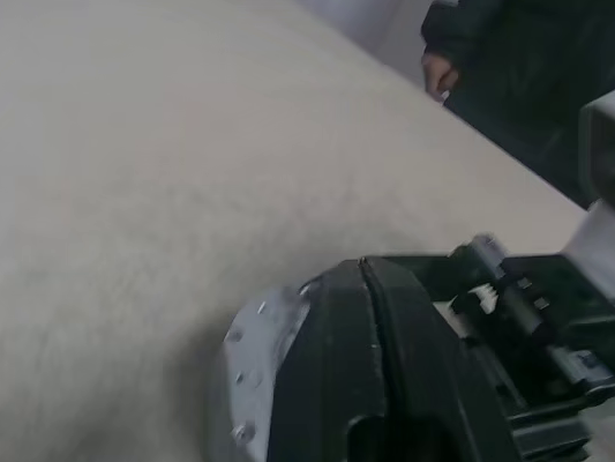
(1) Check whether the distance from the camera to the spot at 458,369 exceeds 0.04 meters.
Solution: Yes.
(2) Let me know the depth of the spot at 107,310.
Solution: 0.186 meters.
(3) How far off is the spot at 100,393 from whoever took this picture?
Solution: 0.158 meters.
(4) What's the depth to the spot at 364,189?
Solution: 0.363 meters.
